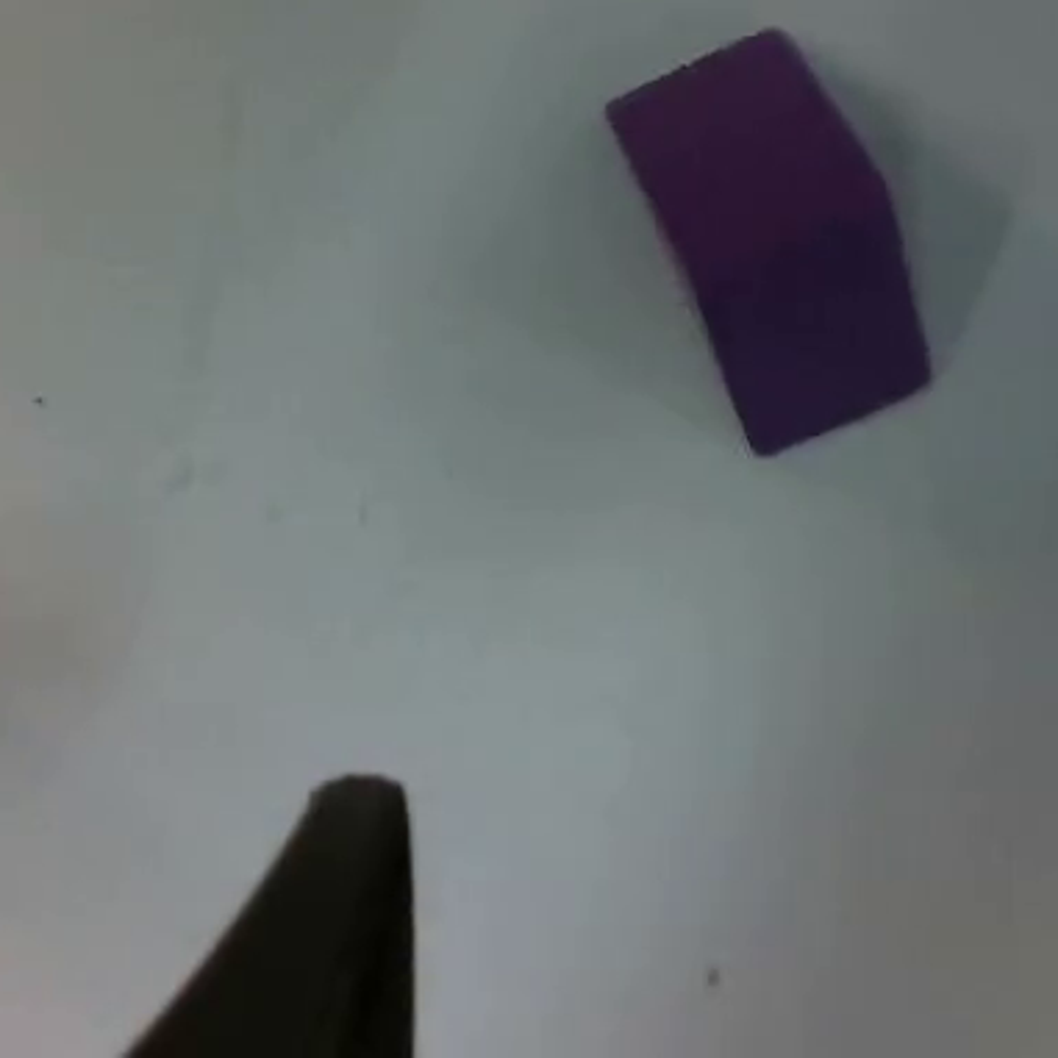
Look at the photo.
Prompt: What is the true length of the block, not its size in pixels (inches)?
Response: 2.3 inches.

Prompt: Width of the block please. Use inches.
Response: 1.1 inches.

